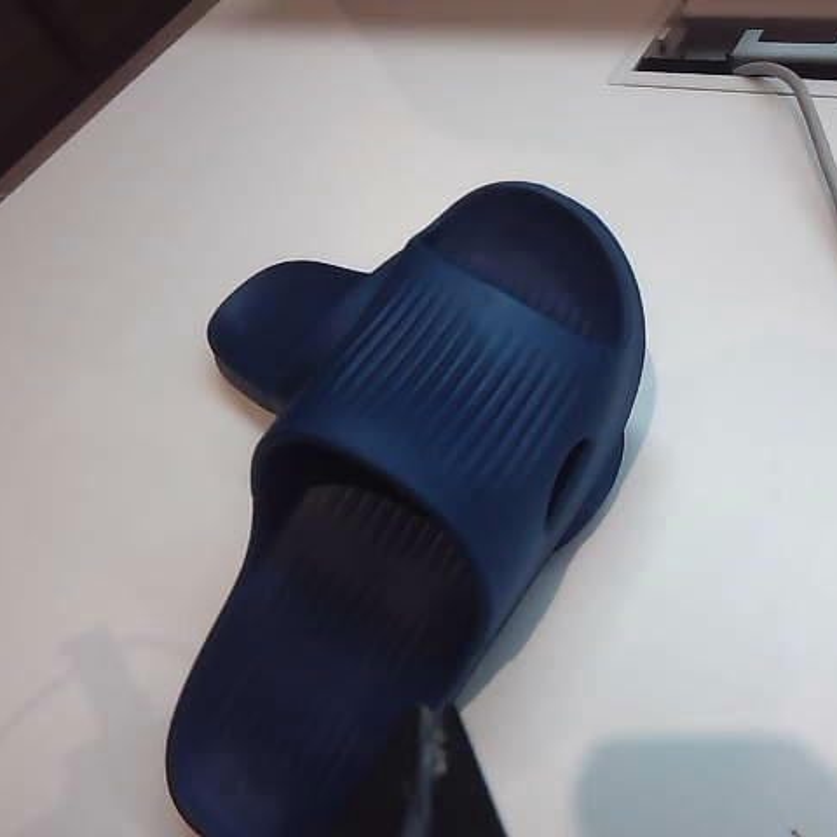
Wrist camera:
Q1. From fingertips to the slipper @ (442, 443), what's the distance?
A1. Approx. 16.8 cm.

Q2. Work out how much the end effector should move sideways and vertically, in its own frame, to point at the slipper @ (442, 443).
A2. 1.6 cm to the left, then 6.3 cm down.

